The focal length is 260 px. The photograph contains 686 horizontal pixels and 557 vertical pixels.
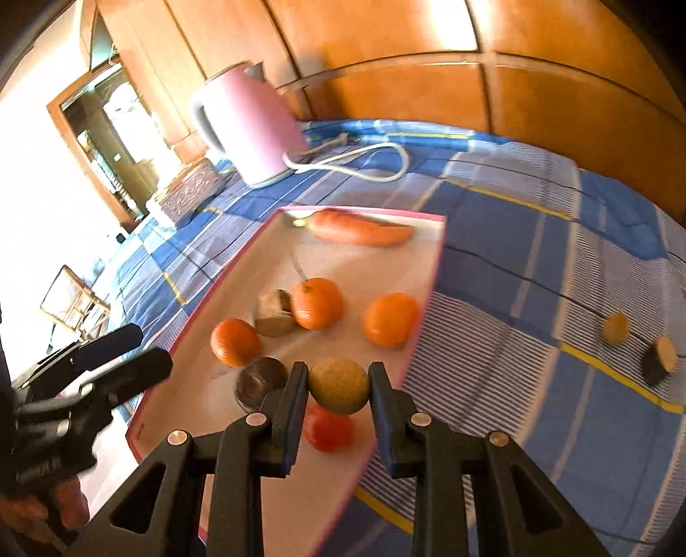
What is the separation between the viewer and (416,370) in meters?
0.167

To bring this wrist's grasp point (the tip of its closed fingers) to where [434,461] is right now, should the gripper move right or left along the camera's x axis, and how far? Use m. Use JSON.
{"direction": "right", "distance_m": 0.025}

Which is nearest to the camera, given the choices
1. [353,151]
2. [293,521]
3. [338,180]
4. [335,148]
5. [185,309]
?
[293,521]

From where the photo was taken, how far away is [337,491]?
12.9 centimetres

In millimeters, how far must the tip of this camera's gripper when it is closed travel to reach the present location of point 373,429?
53

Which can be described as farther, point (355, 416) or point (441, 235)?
point (441, 235)

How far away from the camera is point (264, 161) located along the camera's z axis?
1.340 feet

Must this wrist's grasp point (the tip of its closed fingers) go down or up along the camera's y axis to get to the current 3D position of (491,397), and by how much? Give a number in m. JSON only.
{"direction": "down", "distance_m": 0.026}

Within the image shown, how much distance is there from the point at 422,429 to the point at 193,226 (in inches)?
21.45

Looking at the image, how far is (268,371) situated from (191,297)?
19.4 cm

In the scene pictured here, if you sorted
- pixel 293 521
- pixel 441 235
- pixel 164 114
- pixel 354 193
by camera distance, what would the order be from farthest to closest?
pixel 164 114 > pixel 354 193 > pixel 441 235 > pixel 293 521

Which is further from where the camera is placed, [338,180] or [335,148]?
[335,148]

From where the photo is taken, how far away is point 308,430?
142 millimetres

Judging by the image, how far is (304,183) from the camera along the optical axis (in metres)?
0.390

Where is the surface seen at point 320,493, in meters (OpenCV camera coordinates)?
(-0.011, 0.120, 0.130)

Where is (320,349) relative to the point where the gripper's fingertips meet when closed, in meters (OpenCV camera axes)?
(-0.014, 0.001, 0.067)

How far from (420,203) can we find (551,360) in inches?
8.20

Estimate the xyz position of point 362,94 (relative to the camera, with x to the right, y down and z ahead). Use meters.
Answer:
(0.046, -0.384, 0.385)

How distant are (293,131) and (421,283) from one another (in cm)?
37.9

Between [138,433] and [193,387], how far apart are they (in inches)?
3.00

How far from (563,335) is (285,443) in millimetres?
199

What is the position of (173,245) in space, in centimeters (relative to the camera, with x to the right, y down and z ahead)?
(-32.9, -10.8, 45.0)

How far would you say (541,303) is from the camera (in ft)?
0.539

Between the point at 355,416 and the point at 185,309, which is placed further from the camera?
the point at 185,309

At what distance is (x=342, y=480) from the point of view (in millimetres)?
133

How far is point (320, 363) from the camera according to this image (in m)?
0.114

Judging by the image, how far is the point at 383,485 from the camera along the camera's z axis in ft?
0.414
